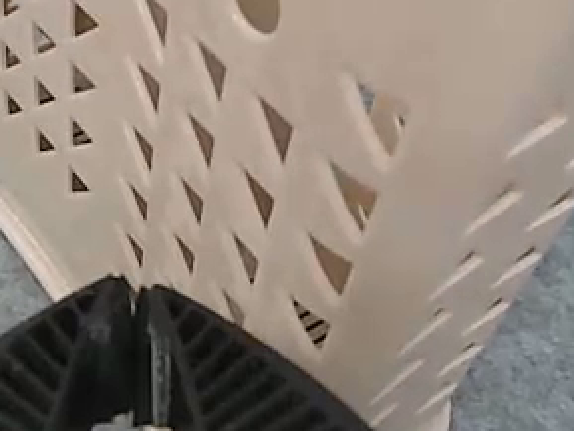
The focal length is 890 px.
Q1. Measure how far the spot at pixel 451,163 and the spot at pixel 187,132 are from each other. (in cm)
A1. Roughly 5.3 centimetres

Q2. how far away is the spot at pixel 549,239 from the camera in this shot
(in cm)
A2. Roughly 17.8 centimetres

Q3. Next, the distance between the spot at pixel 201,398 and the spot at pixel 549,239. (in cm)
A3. Roughly 9.4 centimetres

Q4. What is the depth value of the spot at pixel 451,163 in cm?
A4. Roughly 12.0 centimetres

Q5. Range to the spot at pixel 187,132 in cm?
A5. Roughly 15.5 centimetres

